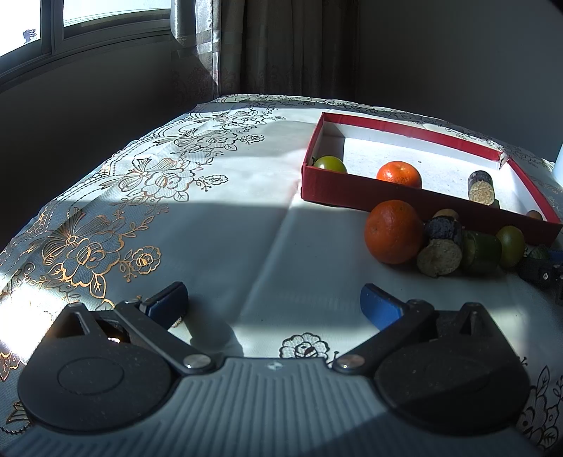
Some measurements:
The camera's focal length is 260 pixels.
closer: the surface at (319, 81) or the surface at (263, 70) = surface at (263, 70)
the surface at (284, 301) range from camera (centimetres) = 14.8
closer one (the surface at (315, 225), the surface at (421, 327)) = surface at (421, 327)
